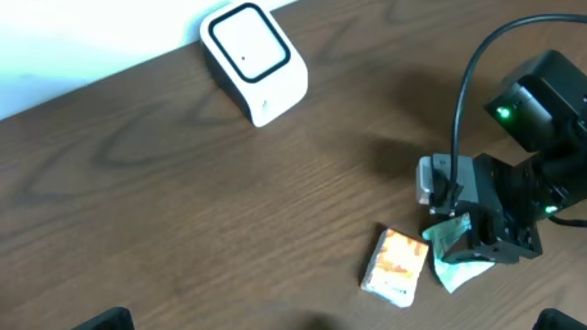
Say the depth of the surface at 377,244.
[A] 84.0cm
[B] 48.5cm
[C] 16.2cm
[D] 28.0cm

B

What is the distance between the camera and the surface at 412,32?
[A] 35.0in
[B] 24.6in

B

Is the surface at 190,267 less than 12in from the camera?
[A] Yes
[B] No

B

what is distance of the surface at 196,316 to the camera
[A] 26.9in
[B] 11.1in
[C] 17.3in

C

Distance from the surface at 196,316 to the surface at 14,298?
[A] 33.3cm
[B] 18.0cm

B

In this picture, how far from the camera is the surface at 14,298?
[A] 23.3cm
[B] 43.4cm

B

